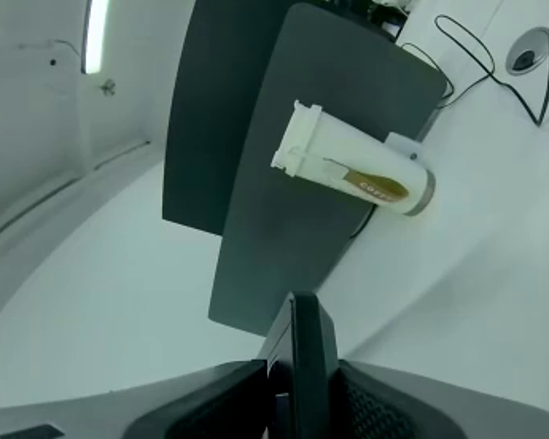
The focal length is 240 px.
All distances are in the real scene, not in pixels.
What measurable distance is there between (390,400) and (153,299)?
1879 mm

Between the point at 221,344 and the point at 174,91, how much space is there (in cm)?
148.9

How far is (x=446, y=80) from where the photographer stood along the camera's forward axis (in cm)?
26.6

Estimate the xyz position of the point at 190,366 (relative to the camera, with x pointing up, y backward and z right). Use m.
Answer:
(-0.903, -1.325, -0.548)

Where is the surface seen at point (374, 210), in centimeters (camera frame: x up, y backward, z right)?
(1.8, -42.1, 18.5)

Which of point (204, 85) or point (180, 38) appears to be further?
point (180, 38)

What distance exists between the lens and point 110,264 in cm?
174.1

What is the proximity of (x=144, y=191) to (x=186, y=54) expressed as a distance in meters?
2.475

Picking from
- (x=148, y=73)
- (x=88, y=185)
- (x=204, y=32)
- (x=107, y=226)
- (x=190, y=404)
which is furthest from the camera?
(x=148, y=73)

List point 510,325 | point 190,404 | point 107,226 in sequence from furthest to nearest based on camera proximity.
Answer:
point 107,226, point 510,325, point 190,404

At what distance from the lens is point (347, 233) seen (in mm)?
457

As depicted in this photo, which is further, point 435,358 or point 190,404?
point 435,358

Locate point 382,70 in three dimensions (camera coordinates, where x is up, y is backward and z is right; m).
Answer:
(0.206, -0.282, 0.141)

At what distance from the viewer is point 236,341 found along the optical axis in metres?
1.520

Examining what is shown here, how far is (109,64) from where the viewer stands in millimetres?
2378

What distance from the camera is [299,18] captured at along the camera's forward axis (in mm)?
265

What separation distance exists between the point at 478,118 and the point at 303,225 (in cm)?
33.3

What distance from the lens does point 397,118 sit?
0.315 metres

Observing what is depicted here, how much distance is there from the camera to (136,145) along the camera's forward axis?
3.430 m

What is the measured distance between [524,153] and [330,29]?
0.267 meters

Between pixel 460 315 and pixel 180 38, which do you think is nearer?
pixel 460 315

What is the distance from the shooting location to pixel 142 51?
106.31 inches

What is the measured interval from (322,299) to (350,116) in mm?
389
